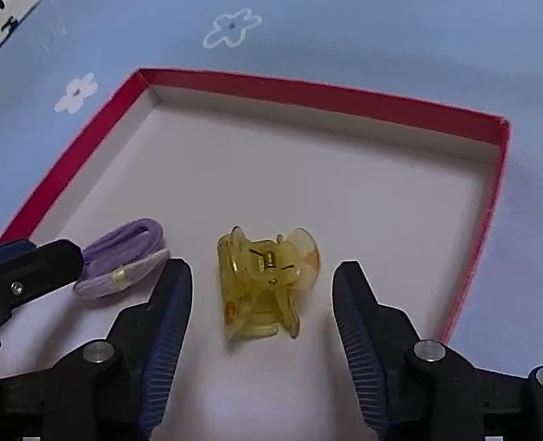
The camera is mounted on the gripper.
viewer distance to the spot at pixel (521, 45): 17.0 cm.
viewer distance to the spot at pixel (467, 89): 17.2 cm.
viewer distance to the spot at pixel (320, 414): 13.2 cm.
